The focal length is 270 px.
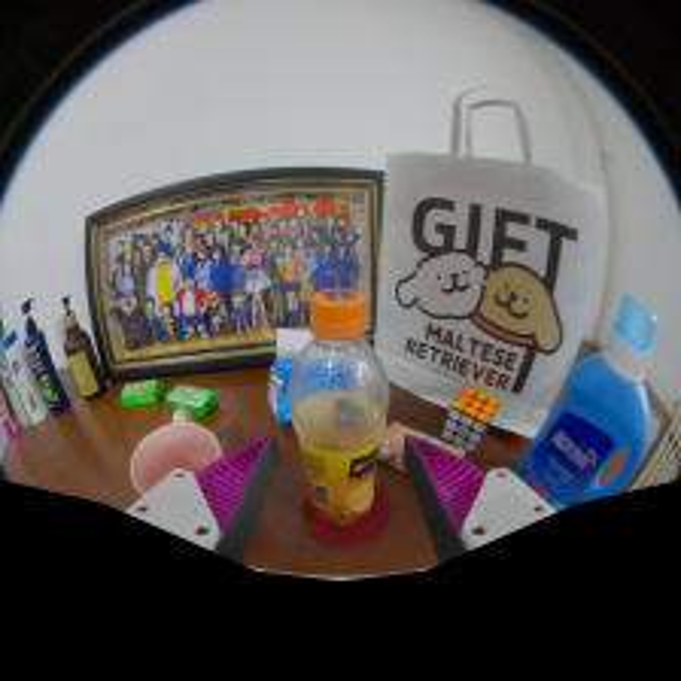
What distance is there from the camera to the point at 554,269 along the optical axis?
0.213 metres

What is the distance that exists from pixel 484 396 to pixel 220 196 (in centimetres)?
51.9

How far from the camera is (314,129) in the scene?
410 millimetres

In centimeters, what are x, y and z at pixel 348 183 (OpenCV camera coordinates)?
(1.1, -28.3, 42.6)

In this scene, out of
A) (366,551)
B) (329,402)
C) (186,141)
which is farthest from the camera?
(186,141)

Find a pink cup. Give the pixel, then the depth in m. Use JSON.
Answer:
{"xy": [174, 457], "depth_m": 0.200}

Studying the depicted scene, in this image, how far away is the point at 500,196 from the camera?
229mm

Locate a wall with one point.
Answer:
(275, 77)

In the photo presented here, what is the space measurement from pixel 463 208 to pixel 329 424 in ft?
0.931

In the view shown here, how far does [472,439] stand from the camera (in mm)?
282

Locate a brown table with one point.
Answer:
(123, 433)

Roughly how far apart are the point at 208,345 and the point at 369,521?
1.306 ft

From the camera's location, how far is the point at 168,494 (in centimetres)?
7.0

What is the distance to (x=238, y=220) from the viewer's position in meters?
0.407

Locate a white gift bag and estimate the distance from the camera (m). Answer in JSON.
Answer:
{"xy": [487, 275], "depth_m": 0.277}

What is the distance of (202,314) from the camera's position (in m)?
0.430

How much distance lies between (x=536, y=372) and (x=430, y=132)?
0.573m

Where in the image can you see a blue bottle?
(600,421)

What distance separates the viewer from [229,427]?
1.107 ft

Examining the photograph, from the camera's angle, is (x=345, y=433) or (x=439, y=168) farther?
(x=439, y=168)

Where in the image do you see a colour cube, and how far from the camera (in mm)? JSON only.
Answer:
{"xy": [472, 408], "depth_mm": 285}

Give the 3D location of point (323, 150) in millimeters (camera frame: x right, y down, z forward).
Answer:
(-37, -381, 436)

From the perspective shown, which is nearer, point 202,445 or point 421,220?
point 202,445
